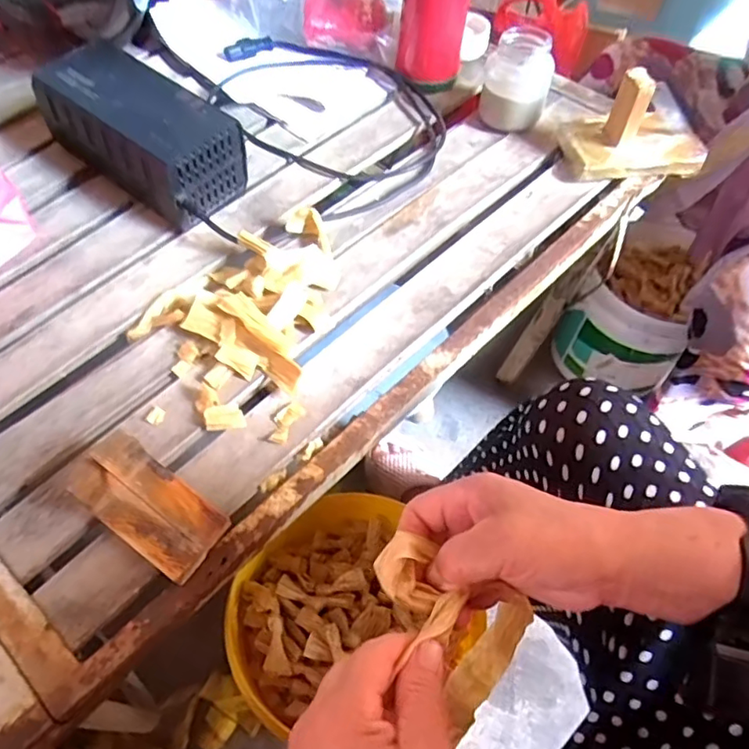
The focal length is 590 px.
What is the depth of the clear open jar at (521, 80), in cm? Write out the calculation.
Edge pixels: (531, 29), (503, 133)
True size ~ 12.8 cm
Apparent size = sqrt((531 - 503)**2 + (133 - 29)**2) = 108 px
Distance = focal length * true size / apparent size = 590 * 12.8 / 108 = 69.9 cm
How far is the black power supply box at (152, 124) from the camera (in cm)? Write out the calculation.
Edge pixels: (53, 60), (236, 198)
True size ~ 25.1 cm
Apparent size = sqrt((236 - 53)**2 + (198 - 60)**2) = 229 px
Distance = focal length * true size / apparent size = 590 * 25.1 / 229 = 64.7 cm
